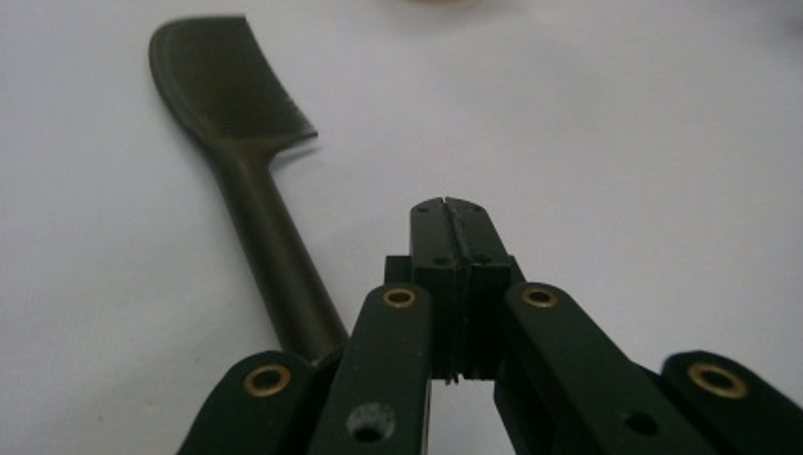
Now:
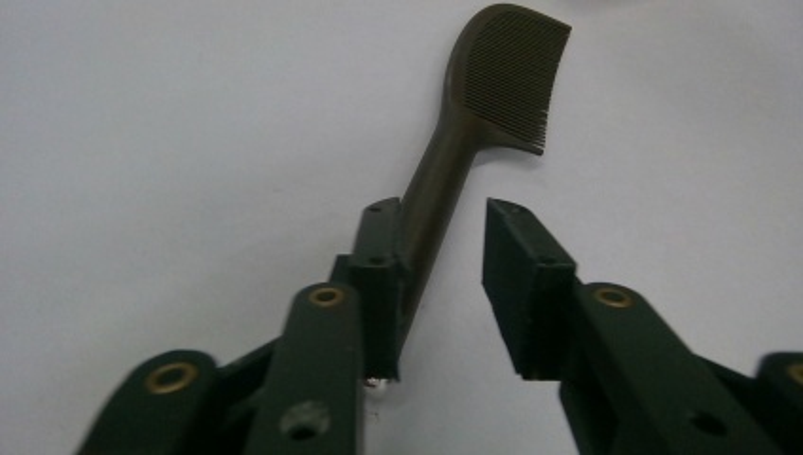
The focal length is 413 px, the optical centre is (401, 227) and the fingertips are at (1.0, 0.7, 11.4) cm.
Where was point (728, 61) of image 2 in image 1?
[547, 80]
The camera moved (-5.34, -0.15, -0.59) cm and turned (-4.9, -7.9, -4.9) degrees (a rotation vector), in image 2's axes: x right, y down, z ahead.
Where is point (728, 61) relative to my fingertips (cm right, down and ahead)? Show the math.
In image 1: (547, 80)
Lens distortion: small
Without the rotation = (547, 80) rotated by (4.9, 7.9, 4.9) degrees = (637, 45)
Parallax in x = 637 - 728 = -91 px
Pixels from centre = 637 - 401 = 236 px
Depth = (focal length · move right - pixels from centre · move ahead) / parallax = (413 · (-5.34) - 236 · (-0.59)) / (-91) = (-2205.42 - (-139.24)) / (-91) = -2066.18 / (-91) = 22.7 cm
Right of the camera ≈ 18.2 cm
Down from the camera ≈ -9.3 cm
Offset = (right, down, depth) - fingertips = (18.2, -9.3, 22.7) - (1.0, 0.7, 11.4) = (17.2, -10.0, 11.3) cm
If I closed now, would that point be between the fingertips? no
